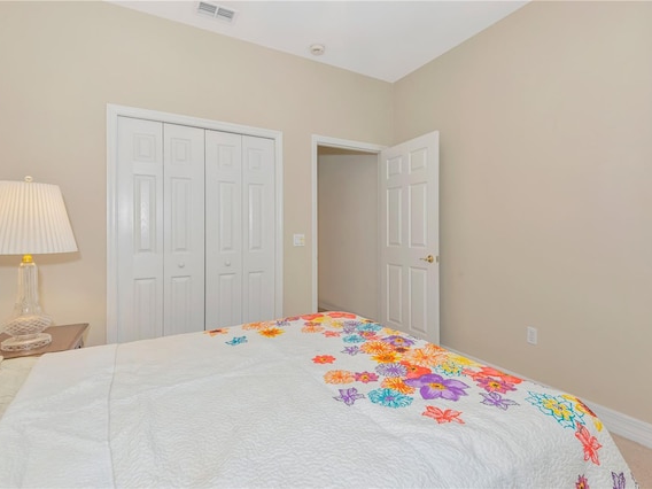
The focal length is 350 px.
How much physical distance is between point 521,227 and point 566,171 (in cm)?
47

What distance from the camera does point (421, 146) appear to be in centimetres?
308

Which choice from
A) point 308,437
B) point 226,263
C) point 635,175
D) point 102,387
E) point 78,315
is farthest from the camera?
point 226,263

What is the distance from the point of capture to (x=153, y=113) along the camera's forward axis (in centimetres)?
261

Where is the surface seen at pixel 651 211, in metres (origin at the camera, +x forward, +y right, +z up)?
(1.80, 1.75, 0.18)

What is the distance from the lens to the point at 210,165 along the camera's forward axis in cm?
284

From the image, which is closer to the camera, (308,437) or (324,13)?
(308,437)

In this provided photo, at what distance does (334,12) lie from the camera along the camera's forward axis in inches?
99.6

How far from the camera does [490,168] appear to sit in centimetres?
268

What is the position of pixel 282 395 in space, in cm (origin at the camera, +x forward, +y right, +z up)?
(102, -12, -44)

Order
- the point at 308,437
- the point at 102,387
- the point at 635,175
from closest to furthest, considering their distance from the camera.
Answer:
the point at 308,437, the point at 102,387, the point at 635,175

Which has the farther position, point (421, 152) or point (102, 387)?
point (421, 152)

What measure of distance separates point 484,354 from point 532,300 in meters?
0.63

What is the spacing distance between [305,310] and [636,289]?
7.80 ft

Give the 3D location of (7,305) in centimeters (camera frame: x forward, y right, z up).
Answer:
(222, -194, -38)

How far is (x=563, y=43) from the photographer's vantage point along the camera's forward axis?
2.20 metres

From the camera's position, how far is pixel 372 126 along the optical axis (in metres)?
3.58

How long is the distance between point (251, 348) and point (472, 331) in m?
2.10

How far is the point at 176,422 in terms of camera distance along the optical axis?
0.89m

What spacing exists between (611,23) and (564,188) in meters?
0.96

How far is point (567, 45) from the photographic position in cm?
218

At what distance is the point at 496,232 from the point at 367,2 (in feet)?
6.28

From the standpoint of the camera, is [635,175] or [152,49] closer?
[635,175]
